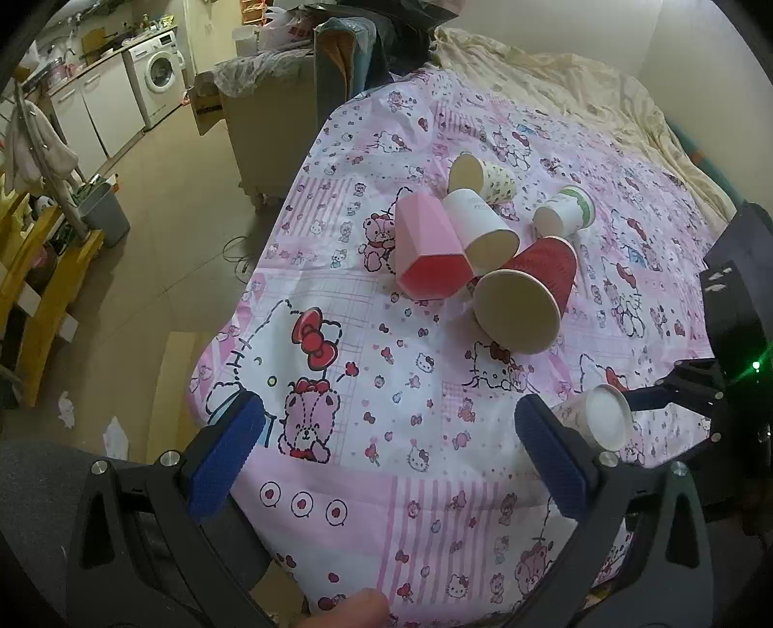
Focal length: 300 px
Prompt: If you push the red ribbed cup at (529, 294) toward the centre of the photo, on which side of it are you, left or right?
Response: Right

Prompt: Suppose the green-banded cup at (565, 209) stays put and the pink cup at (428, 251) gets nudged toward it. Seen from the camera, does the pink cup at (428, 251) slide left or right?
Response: Right

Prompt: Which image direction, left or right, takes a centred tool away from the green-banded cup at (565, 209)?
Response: Left

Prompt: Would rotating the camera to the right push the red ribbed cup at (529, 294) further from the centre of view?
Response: No

